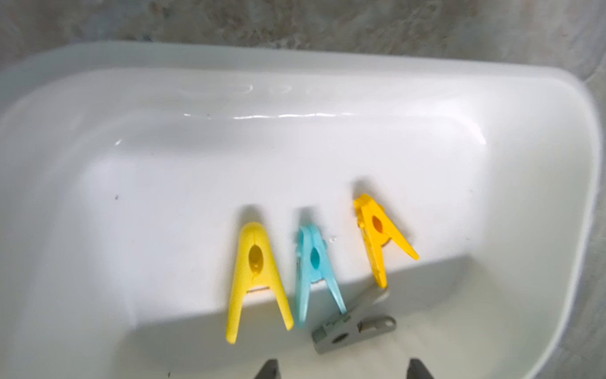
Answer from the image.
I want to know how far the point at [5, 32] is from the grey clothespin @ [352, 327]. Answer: 0.206 m
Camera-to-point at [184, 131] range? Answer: 0.146 m
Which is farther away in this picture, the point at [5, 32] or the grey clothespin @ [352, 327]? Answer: The grey clothespin @ [352, 327]
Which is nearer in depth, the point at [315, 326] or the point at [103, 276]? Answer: The point at [103, 276]
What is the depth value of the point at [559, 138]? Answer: 0.141 m
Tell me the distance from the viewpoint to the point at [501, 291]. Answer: 0.186 m
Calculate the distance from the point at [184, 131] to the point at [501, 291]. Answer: 0.213 m
